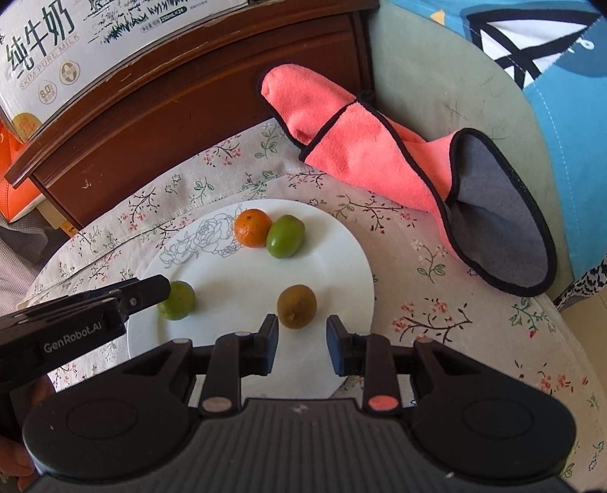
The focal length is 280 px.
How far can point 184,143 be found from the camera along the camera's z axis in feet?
0.959

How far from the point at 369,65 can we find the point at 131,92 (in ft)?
0.923

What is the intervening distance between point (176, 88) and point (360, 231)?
0.238m

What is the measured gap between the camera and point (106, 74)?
0.222 m

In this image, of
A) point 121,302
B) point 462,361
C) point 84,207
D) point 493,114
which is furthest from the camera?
point 84,207

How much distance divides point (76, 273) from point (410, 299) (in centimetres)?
41.1

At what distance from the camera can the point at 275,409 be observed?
56 millimetres

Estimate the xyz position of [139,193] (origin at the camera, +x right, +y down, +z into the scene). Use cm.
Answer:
(-18.8, -7.3, 28.9)

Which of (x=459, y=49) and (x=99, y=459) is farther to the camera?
(x=459, y=49)

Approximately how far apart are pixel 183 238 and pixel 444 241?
0.235m

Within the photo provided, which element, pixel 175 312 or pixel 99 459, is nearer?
pixel 99 459

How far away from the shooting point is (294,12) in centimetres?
20.2

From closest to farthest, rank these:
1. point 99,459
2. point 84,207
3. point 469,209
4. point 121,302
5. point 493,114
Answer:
point 99,459 → point 121,302 → point 493,114 → point 469,209 → point 84,207

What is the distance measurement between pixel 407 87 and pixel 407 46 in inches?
1.95

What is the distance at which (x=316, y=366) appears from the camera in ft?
0.551

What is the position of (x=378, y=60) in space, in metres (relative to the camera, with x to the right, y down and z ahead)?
(0.094, -0.236, 0.273)

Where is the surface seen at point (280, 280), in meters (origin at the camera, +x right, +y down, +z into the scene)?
(-0.015, 0.019, 0.220)

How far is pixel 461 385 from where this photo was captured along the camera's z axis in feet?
0.190

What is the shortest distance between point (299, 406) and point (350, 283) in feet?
0.481

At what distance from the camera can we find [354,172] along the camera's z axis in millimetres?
270

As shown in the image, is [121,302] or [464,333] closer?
[121,302]

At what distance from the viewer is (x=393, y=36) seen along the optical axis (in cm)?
21.9

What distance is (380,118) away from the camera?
0.241 meters
